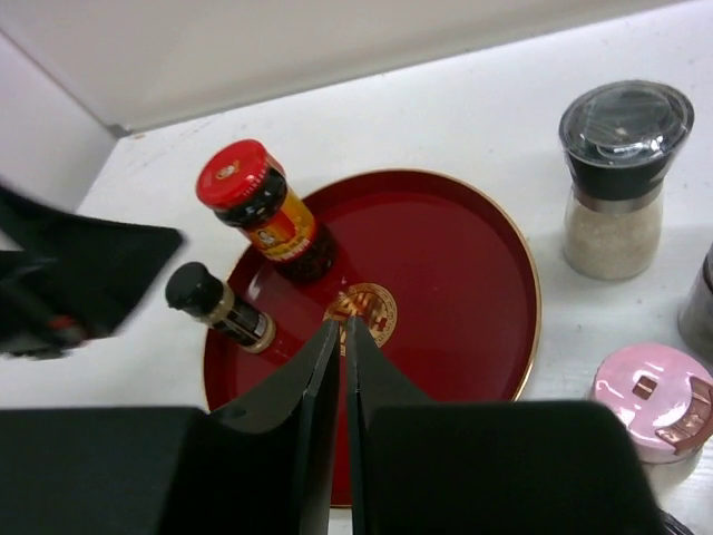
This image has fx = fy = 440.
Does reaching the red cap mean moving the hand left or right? Left.
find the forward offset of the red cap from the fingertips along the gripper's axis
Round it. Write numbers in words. Nineteen centimetres.
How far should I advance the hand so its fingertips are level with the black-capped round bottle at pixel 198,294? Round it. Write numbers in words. Twelve centimetres.
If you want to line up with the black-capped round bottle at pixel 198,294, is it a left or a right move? Left.
